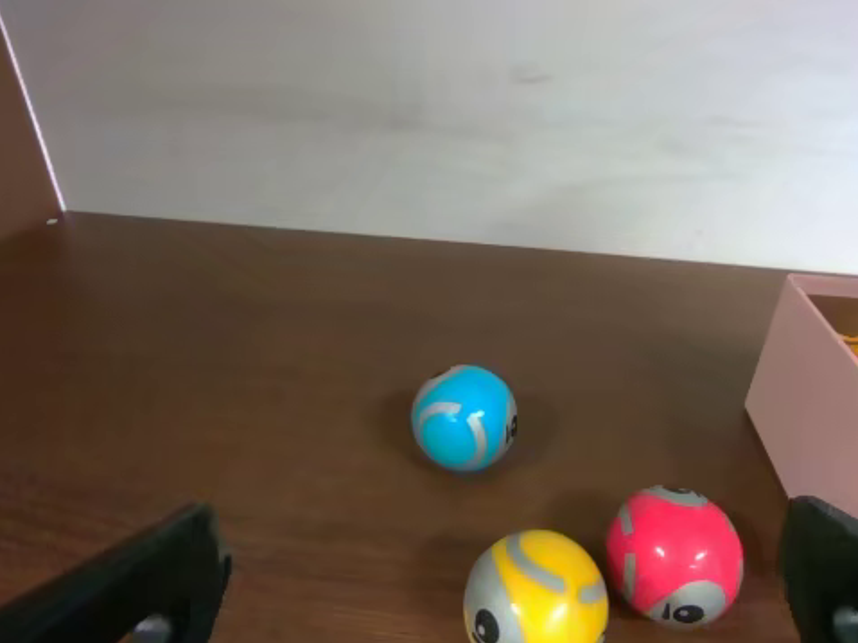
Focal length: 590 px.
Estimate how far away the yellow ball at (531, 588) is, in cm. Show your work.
Physical size: about 5.5 cm
Edge pixels: (467, 588), (604, 588)
Apparent size = 604 - 467 = 137 px
Depth = focal length * physical size / apparent size = 590 * 5.5 / 137 = 23.7 cm
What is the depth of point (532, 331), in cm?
49.0
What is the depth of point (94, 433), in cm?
35.9
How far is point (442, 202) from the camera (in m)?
0.626
